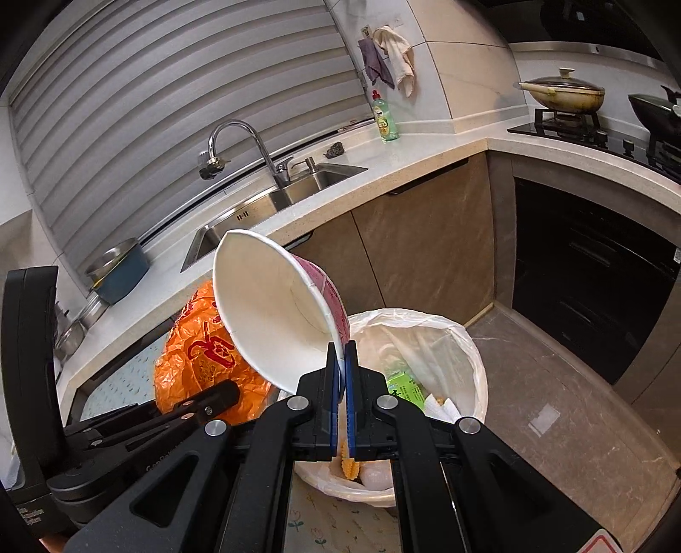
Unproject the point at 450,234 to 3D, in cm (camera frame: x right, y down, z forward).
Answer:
(33.2, -15.9, 75.6)

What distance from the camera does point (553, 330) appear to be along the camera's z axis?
77.1 centimetres

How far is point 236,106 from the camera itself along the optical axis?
82.8 centimetres

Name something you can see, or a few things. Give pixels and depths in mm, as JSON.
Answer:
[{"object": "cup", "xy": [272, 306], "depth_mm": 142}]

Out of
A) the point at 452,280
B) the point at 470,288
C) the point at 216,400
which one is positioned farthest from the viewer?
the point at 470,288

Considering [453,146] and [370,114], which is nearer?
[453,146]

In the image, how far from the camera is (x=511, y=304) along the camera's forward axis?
3.171 feet

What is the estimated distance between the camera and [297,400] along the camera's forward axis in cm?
8.0

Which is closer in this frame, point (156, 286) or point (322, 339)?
point (322, 339)

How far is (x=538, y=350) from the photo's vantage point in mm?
840

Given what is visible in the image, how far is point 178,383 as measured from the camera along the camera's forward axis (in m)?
0.13

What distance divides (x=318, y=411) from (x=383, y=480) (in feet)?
0.97

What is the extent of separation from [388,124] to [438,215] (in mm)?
474

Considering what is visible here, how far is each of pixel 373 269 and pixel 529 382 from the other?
2.474ft

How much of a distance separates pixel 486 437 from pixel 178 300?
61.3 cm

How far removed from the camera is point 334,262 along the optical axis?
64.4 cm

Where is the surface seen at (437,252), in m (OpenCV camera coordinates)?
(0.292, -0.103, 0.769)

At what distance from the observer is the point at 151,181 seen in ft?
2.70
